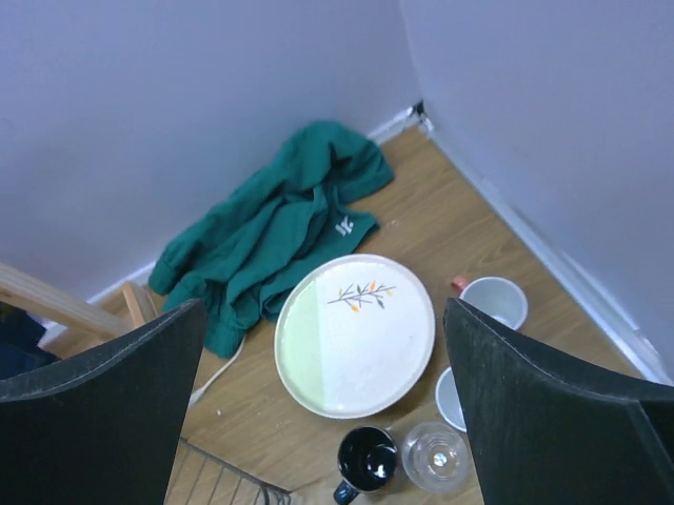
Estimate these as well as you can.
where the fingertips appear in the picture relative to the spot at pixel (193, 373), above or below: above
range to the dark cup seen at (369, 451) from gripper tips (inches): 13.6
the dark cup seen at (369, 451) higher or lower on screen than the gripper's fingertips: lower
